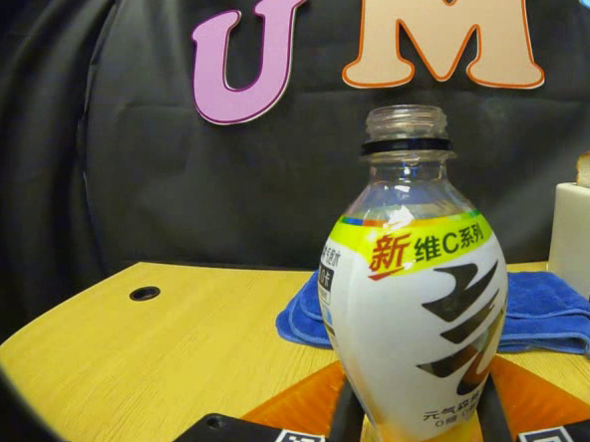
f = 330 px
farther one between pixel column 267, row 396 and pixel column 435, row 35: pixel column 435, row 35
depth of pixel column 470, row 87: 47.7cm
camera range to pixel column 214, row 264: 78.2cm
